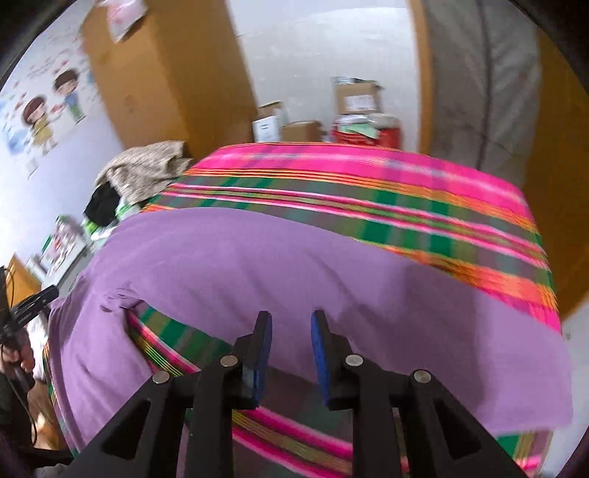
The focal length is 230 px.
Query: Next, the distance between the purple garment at [276, 265] and the plaid cloth at [350, 184].
Result: roughly 18.6 centimeters
Query: Range to the plaid cloth at [350, 184]?
Result: roughly 33.1 centimeters
Query: How far does the camera sit from the red container at [388, 138]?
Result: roughly 81.7 centimeters
Query: What's the 3D distance the red container at [388, 138] to pixel [300, 341]?
Result: roughly 95.7 centimeters
Query: I want to know how far the purple garment at [276, 265] is from the camera.
Result: roughly 24.2 centimeters
Query: Which sits further from the lens, pixel [300, 341] or pixel [330, 95]?
Result: pixel [330, 95]
Query: Report the depth value at pixel [331, 185].
Result: roughly 33.6 centimeters
Query: which one is more distant pixel [256, 96] or pixel [198, 118]
Result: pixel [256, 96]
